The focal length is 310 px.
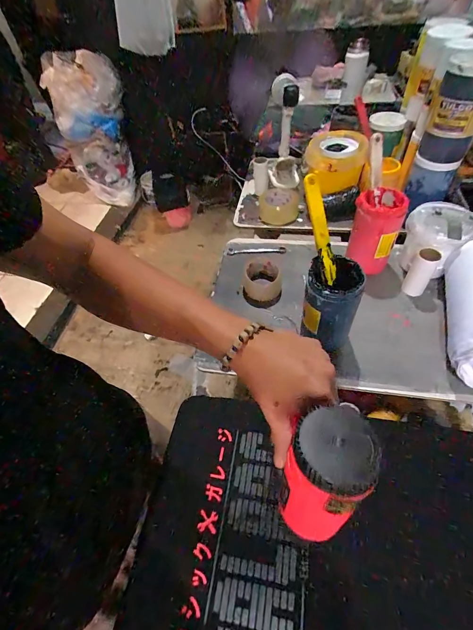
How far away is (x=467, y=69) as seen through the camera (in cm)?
56.9

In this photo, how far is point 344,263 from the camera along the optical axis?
0.534 metres

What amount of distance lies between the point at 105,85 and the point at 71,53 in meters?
0.185

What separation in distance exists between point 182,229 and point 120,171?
0.542 metres

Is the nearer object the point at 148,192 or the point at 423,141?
the point at 423,141

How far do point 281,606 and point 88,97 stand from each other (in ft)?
7.152

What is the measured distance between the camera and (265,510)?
45.9cm

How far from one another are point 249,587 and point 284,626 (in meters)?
0.056

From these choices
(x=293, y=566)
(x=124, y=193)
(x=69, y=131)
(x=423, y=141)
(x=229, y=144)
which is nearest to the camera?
(x=293, y=566)

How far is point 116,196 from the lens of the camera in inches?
85.69

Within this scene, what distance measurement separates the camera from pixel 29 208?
1.103ft

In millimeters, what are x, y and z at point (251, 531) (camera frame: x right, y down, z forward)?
(22, 312, 448)

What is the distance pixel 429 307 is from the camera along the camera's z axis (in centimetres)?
65.9

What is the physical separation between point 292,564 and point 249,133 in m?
1.437

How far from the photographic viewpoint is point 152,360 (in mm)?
1596

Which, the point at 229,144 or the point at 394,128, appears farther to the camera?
the point at 229,144

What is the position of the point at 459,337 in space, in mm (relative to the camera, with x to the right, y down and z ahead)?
(375, 38, 523)

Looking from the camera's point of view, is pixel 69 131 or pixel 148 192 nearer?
pixel 69 131

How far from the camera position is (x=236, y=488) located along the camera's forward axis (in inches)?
18.96

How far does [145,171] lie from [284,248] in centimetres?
177.7

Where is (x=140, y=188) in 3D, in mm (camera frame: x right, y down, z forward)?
(-683, -905, 2222)

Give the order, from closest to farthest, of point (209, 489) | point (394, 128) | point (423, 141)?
point (209, 489)
point (423, 141)
point (394, 128)

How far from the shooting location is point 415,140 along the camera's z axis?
799 millimetres
